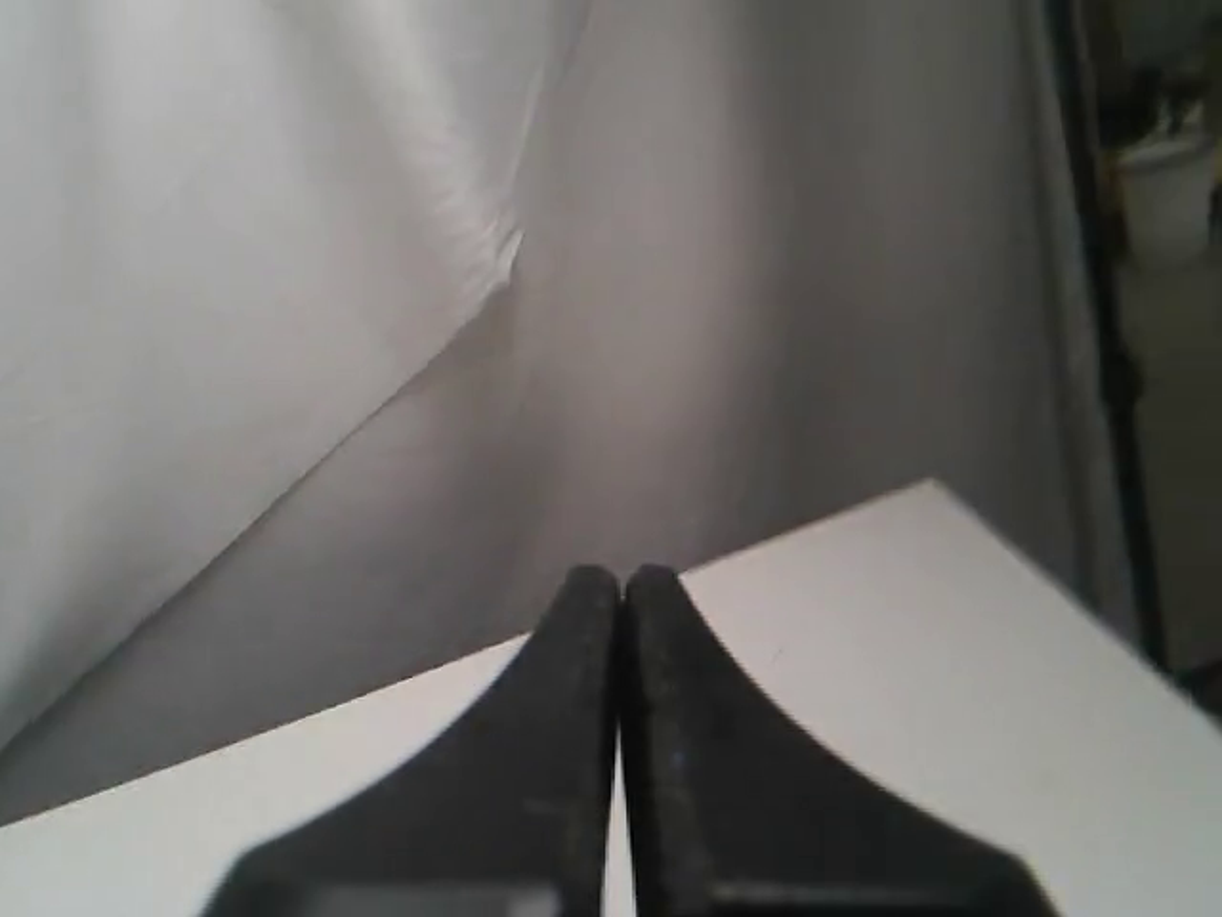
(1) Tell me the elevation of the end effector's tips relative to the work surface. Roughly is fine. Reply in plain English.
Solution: The tips are 31 cm up.
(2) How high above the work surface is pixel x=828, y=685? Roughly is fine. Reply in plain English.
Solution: It's 0 cm up.
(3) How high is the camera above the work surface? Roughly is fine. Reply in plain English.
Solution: It's 38 cm up.
